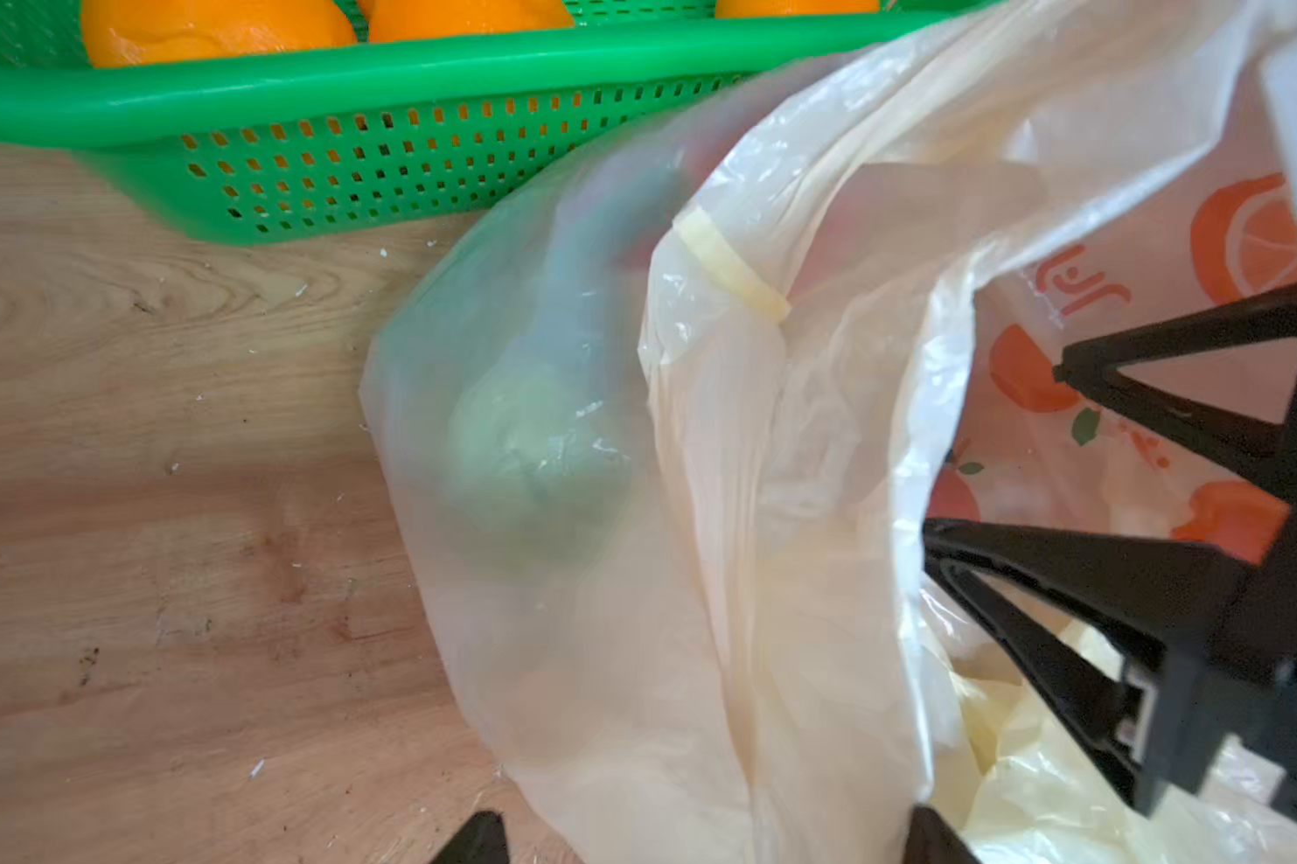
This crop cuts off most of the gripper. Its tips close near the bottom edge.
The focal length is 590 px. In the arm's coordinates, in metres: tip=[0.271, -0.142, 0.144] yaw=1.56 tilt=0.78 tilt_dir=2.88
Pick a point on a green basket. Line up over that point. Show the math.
Green basket: at (275, 147)
Spot straight below the gripper: (610, 756)
Error right in the picture ≈ -0.109 m
Error up in the picture ≈ 0.162 m
Picture right, in the arm's axes = (cos(yaw), sin(yaw)) = (cos(1.56), sin(1.56)) = (0.011, 1.000)
Picture up, in the arm's axes = (-sin(yaw), cos(yaw)) = (-1.000, 0.011)
Move = error right · picture right + error up · picture up = -0.109 · (0.011, 1.000) + 0.162 · (-1.000, 0.011) = (-0.163, -0.107) m
Goal = tip + move = (0.271, -0.142) + (-0.163, -0.107) = (0.108, -0.249) m
Length of the move = √((-0.163)² + (-0.107)²) = 0.195 m
Lined up already (within 0.02 m)? 0.195 ≥ 0.02, so no
